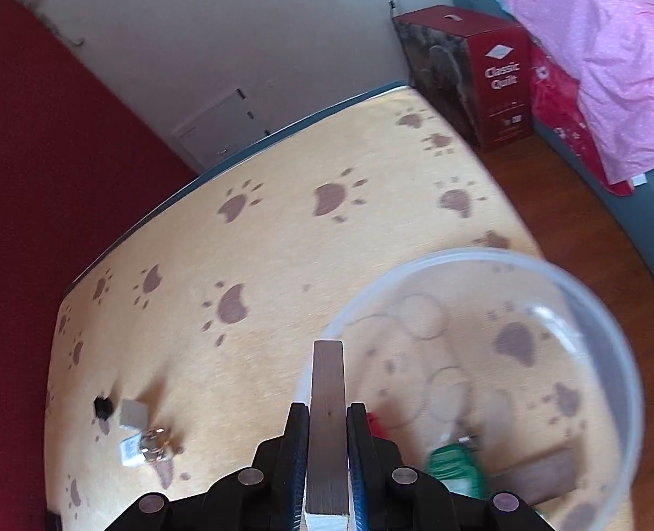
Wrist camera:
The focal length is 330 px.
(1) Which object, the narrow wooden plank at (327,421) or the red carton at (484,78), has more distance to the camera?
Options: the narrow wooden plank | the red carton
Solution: the red carton
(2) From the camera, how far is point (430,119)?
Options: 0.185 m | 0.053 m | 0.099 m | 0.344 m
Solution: 0.344 m
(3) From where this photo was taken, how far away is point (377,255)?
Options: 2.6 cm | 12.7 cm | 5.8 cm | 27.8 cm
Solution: 27.8 cm
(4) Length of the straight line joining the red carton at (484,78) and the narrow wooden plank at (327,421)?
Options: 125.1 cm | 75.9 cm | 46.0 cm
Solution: 125.1 cm
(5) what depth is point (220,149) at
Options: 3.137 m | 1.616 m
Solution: 1.616 m
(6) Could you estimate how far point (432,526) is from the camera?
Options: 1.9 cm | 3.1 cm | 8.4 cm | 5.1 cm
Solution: 5.1 cm
